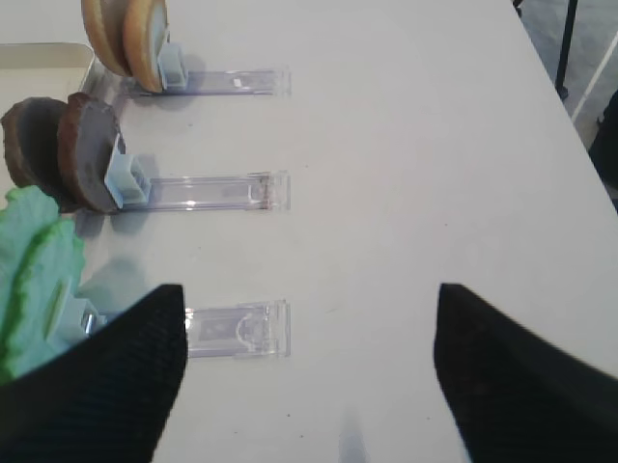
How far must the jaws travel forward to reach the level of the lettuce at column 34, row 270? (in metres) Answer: 0.093 m.
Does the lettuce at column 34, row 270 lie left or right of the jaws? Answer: Left.
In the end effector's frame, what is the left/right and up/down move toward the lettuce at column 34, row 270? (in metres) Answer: Left 0.128 m, then down 0.036 m.
